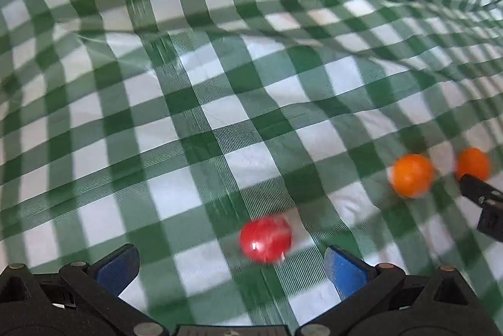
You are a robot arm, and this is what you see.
Say someone nudges the green-and-white checked cloth at 153,85 straight away from the middle of the picture. Would it slide right or left? Left
Does hugging the left side of the frame give more or less clearance from the green-and-white checked cloth at 153,85 than hugging the right side? Less
